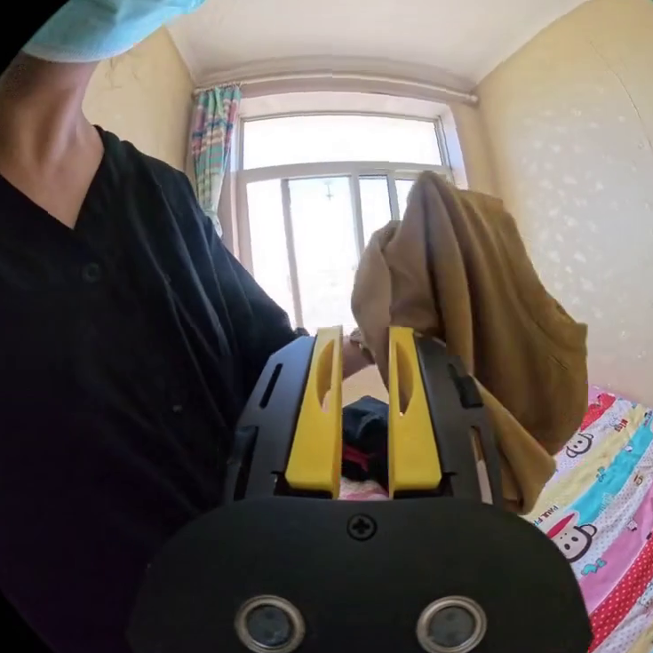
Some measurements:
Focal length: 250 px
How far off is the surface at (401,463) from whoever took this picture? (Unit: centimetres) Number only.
6.0
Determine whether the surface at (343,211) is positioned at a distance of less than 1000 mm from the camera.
No.
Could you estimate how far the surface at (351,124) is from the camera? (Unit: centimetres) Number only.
167.7
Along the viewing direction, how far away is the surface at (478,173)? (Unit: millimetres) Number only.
1517
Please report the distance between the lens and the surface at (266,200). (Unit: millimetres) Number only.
1737
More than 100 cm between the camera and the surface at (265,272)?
Yes.
